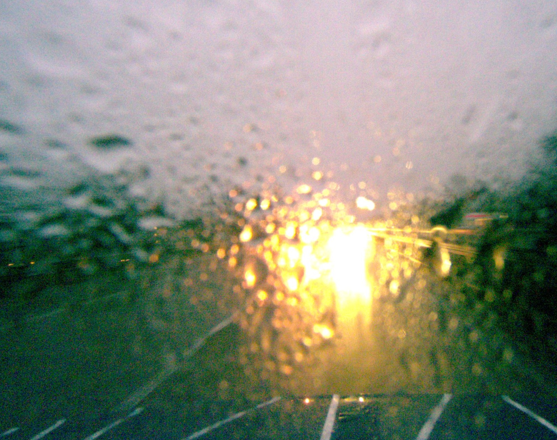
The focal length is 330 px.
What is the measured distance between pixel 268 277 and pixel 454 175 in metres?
56.9

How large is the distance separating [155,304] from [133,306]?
1.59ft

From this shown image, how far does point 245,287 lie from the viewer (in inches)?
390

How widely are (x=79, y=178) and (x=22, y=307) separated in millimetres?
12205

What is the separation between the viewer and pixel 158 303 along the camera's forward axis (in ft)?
28.0

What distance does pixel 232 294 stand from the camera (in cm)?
900

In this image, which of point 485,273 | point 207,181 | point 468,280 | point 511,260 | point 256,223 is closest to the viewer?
point 511,260

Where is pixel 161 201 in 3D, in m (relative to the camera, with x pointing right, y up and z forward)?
(-7.59, 1.19, 24.12)

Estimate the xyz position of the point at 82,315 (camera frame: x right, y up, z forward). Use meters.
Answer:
(-4.00, -2.03, 7.77)

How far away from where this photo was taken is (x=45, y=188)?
23.2 metres

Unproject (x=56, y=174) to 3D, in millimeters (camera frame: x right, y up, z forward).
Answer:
(-13674, 2808, 23960)

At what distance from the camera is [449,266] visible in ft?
35.2

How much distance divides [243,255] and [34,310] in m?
13.9

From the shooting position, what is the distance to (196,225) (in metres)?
47.2

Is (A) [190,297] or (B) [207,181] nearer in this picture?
(A) [190,297]

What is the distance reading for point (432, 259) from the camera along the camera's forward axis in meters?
13.2

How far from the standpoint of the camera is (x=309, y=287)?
8.99 metres

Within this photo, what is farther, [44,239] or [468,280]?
[44,239]

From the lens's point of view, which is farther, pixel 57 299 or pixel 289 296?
pixel 57 299

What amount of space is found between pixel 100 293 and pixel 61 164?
1401cm

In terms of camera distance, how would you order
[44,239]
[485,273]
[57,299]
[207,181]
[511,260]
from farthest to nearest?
1. [207,181]
2. [44,239]
3. [57,299]
4. [485,273]
5. [511,260]

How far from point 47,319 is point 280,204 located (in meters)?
53.5

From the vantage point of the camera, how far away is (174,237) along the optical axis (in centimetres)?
4535
